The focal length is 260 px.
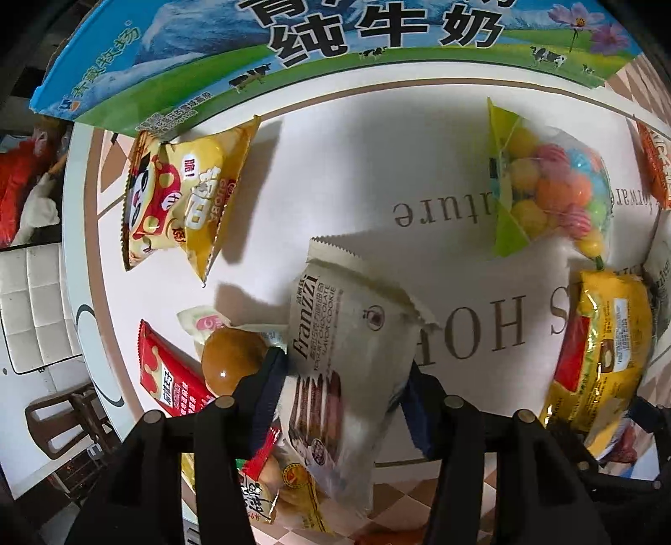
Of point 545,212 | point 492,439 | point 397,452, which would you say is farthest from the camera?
point 397,452

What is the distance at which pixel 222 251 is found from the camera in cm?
13.2

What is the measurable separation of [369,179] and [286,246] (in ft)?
0.168

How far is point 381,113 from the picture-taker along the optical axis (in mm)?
105

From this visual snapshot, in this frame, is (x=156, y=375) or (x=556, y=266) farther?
(x=156, y=375)

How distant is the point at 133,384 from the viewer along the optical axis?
16.9cm

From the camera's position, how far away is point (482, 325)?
0.367ft

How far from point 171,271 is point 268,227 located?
0.251ft

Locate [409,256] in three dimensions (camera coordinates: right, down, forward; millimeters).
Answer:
(32, -12, 114)

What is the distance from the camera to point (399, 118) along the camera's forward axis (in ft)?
0.341

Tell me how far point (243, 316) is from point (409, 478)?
15.1cm

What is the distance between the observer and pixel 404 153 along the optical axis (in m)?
0.106

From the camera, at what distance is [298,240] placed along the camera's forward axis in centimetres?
12.2

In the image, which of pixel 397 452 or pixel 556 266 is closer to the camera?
pixel 556 266

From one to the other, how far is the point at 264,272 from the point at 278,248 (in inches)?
0.58

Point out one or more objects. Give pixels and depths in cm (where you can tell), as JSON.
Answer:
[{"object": "red packet", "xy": [167, 382], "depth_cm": 15.1}, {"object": "pale Franzzi cookie pack", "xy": [347, 348]}, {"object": "blue-and-green milk carton box", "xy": [293, 55]}, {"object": "small wrapped brown bun", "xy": [233, 360]}]

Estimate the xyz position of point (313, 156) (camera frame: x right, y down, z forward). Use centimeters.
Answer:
(-1.2, -6.2, 11.4)

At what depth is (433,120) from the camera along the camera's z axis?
0.101 metres
